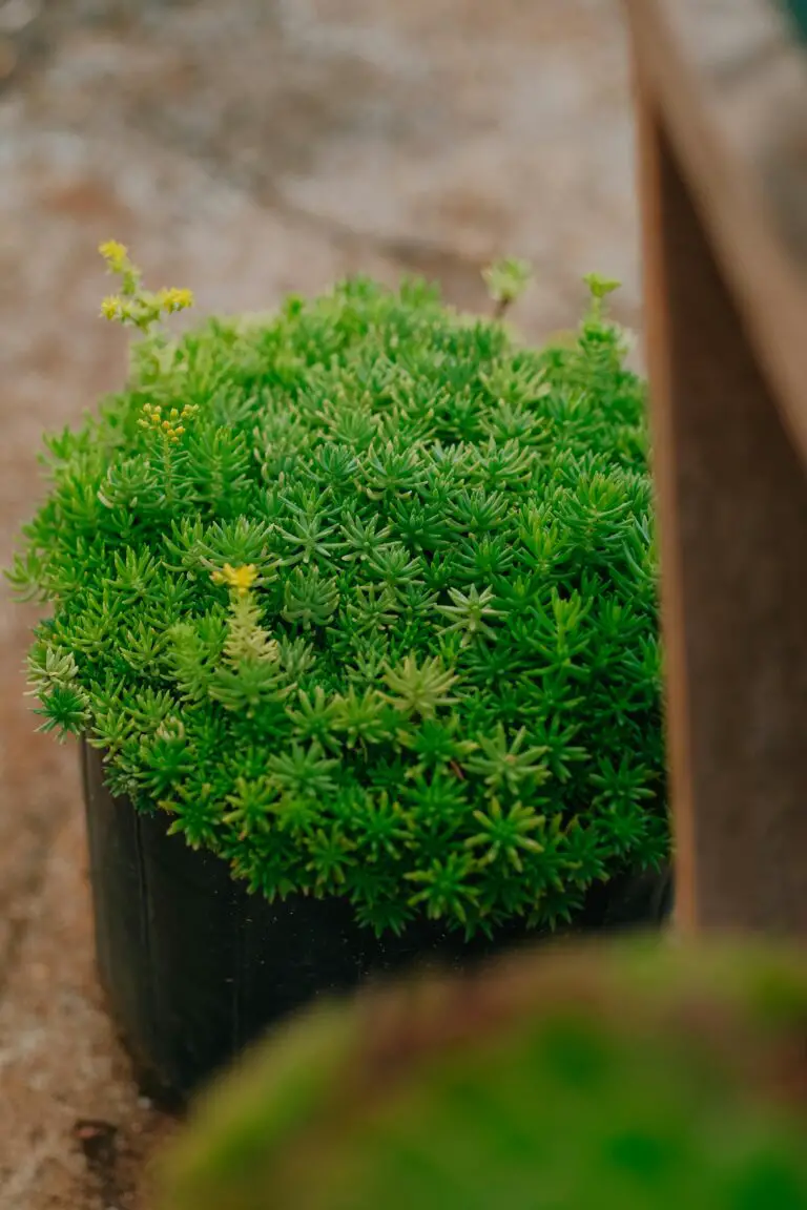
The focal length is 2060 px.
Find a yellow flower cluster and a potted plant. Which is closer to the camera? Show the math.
Yellow flower cluster: pixel (135, 293), depth: about 55.9 cm
Potted plant: pixel (349, 649), depth: about 48.5 cm
Depths: 48.5 < 55.9
Answer: potted plant
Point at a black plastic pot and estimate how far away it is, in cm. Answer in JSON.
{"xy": [247, 942], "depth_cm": 50.6}
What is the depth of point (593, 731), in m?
0.479
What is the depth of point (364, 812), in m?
0.461
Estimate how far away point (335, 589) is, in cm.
49.3
